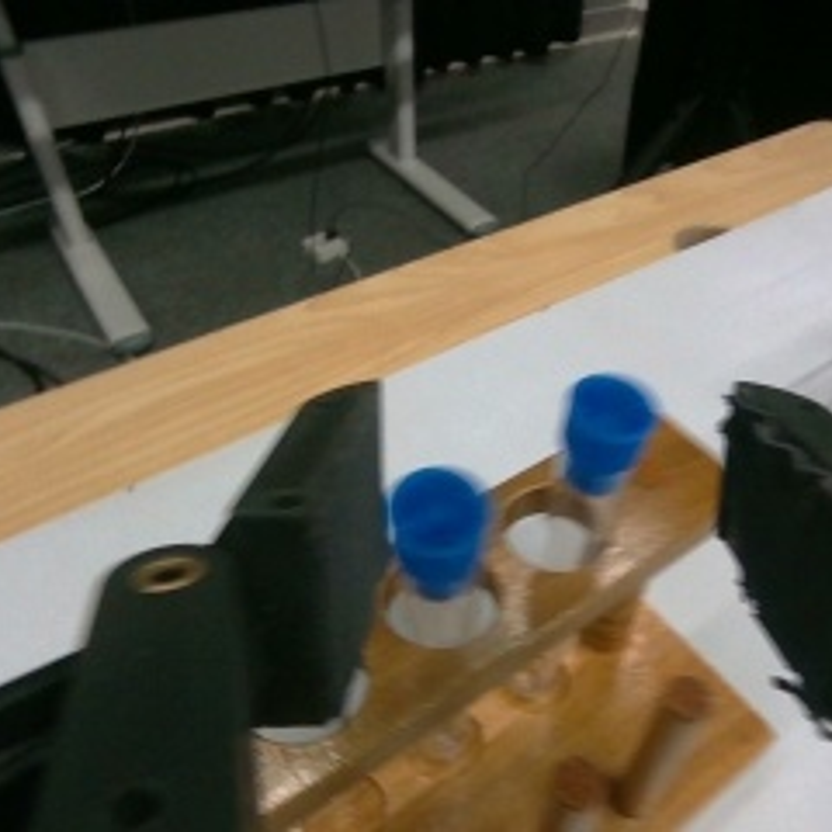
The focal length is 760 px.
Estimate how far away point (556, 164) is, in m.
1.91
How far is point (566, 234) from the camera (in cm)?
46.2
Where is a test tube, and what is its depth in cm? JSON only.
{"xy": [442, 608], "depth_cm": 12.9}
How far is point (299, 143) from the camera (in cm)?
192.7
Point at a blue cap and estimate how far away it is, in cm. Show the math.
Location: (438, 507)
Endpoints: (393, 533), (483, 533)
Size in the image = 483 - 393 = 90 px
Physical size ≈ 1.4 cm
Depth = focal length × physical size / size in the image = 760 × 1.4 / 90 = 11.8 cm
